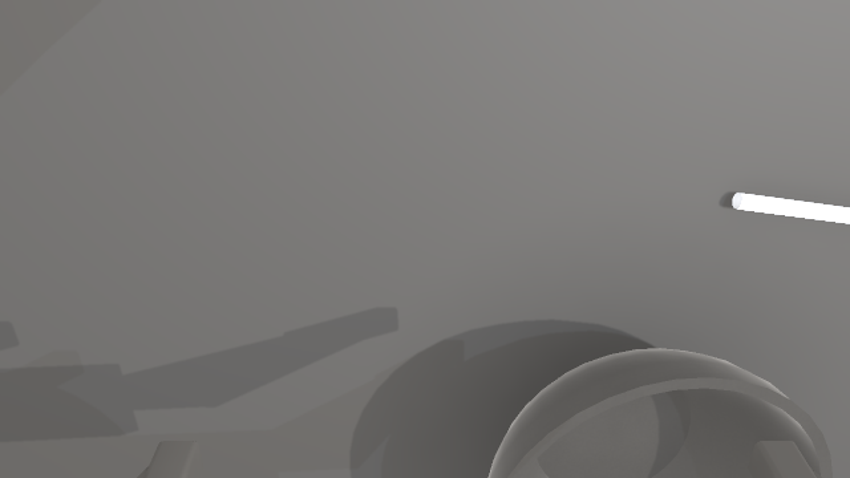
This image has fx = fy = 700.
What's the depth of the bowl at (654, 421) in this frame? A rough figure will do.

8 inches

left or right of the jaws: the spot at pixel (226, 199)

left

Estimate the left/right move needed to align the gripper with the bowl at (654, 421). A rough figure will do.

2 inches right

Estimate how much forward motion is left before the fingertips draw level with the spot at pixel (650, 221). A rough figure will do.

3 inches

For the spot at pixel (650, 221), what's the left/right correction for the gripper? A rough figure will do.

2 inches right

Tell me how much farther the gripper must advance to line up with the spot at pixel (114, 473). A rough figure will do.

2 inches

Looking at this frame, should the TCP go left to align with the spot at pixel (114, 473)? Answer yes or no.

yes

